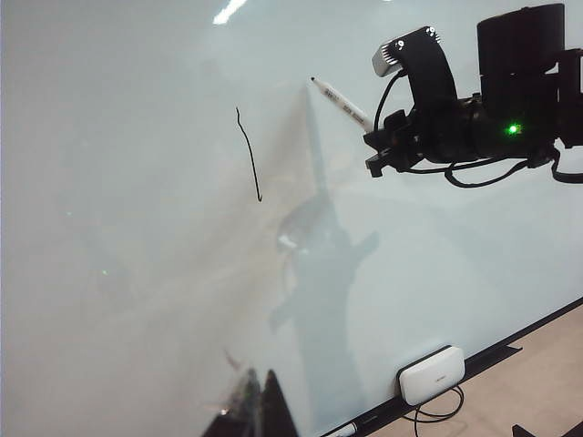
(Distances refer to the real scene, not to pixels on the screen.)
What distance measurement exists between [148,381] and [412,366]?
0.420m

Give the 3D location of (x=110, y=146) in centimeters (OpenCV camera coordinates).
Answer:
(-21.1, -8.2, 46.4)

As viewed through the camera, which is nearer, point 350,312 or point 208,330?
point 208,330

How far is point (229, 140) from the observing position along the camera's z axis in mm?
519

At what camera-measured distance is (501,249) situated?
761mm

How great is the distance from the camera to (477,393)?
5.281 feet

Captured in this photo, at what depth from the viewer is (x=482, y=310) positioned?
765 mm

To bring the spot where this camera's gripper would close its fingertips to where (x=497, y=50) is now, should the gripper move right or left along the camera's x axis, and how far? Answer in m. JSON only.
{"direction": "right", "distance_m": 0.162}

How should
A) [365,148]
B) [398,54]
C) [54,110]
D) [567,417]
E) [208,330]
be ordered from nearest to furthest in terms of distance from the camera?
1. [398,54]
2. [54,110]
3. [208,330]
4. [365,148]
5. [567,417]

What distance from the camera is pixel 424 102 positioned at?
39.5 centimetres

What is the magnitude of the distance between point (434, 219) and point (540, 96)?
0.381 meters

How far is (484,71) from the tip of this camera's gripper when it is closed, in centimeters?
33.2

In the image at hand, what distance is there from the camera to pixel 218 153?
20.31 inches

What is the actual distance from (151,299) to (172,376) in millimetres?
111

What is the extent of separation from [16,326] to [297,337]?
34.8 cm

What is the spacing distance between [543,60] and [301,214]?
1.126 ft

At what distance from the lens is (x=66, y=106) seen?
43.9 centimetres

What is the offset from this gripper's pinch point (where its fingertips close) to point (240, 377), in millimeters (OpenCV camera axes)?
(-74, 183, 485)

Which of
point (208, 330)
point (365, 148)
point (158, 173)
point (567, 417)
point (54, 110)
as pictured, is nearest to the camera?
point (54, 110)

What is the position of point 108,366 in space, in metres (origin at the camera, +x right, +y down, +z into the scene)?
(-0.230, 0.177, 0.502)

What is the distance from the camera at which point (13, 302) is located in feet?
1.471

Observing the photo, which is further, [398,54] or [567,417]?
[567,417]

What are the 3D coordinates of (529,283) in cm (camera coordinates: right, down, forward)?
(44.8, 12.4, 80.9)

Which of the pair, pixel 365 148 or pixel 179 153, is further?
pixel 365 148

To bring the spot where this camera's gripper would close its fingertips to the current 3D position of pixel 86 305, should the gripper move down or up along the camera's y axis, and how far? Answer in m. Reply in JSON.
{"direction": "down", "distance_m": 0.061}

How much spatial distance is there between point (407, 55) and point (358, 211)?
0.268m

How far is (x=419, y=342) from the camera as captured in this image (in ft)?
2.333
